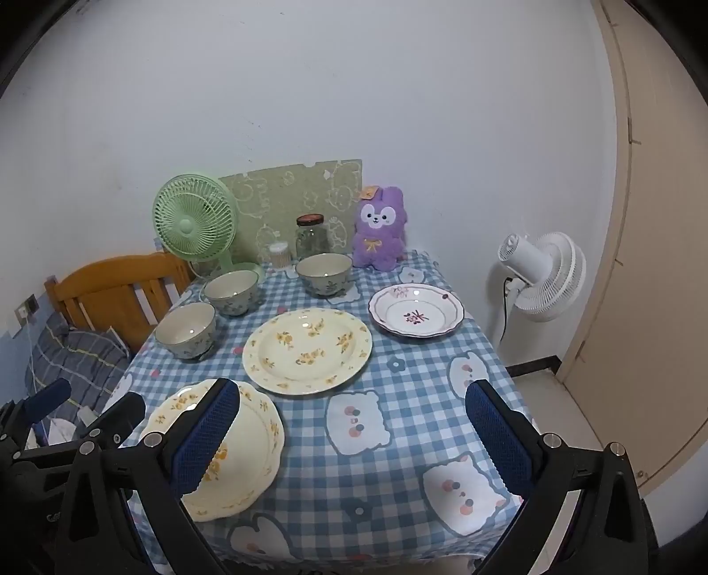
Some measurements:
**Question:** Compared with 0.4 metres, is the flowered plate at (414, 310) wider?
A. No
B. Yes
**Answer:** A

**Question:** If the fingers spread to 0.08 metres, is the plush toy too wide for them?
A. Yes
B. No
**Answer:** A

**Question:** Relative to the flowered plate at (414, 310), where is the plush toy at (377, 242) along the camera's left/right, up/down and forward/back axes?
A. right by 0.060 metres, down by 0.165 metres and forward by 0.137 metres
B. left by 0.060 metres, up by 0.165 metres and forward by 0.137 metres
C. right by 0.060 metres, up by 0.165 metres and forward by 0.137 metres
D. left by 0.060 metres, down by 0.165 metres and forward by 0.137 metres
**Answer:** B

